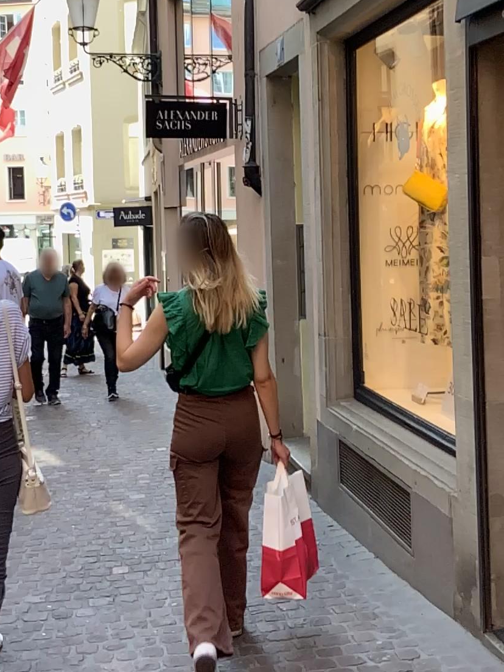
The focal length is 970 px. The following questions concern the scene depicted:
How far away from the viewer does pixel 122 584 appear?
14.6ft

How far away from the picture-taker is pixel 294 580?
12.3 ft

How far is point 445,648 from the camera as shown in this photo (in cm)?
356

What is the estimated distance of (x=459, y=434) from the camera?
374 centimetres

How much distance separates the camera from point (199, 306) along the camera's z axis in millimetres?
3436

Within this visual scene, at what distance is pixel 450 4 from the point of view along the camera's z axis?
344 cm

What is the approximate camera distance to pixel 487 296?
11.8ft

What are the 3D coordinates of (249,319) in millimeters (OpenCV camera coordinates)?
(-9, -59, 3525)

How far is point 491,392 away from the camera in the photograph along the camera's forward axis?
3637 mm

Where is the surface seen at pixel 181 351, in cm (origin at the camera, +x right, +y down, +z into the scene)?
(-25, 6, 348)

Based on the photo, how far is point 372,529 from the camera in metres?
4.87

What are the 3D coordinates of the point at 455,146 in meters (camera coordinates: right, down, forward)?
(0.75, -0.70, 3.56)
